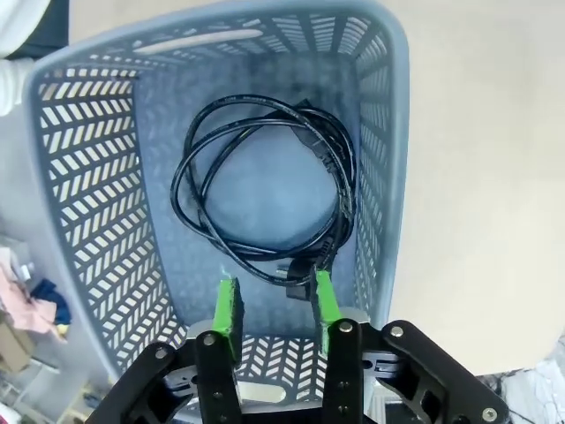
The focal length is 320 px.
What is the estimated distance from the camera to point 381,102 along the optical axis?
0.498ft

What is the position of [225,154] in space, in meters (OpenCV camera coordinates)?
(-0.049, -0.053, 0.264)

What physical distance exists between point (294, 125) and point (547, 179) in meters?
0.249

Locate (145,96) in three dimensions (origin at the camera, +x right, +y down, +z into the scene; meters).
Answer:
(-0.127, -0.110, 0.261)

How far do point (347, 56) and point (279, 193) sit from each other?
12.8 cm

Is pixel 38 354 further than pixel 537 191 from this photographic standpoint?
Yes

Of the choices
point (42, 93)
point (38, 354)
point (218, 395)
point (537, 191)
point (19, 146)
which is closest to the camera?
point (218, 395)

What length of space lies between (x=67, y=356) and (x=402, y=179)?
2969 mm

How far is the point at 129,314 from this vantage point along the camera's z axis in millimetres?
269

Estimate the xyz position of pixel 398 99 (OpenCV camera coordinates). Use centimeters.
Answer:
(4.8, -4.9, 12.3)

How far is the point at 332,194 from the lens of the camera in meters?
0.273

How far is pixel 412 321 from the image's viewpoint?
31.6 cm

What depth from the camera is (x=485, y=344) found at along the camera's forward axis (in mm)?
316

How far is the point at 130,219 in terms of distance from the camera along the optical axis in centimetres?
27.4

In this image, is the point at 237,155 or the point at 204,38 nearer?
the point at 204,38

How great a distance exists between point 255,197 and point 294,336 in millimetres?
164

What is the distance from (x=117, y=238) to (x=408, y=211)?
25.8 centimetres

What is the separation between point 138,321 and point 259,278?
12.9cm

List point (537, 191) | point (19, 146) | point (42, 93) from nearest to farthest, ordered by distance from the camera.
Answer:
point (42, 93)
point (537, 191)
point (19, 146)

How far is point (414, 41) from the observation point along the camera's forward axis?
21.4cm

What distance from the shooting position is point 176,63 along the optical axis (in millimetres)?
227

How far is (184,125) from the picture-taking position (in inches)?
10.56
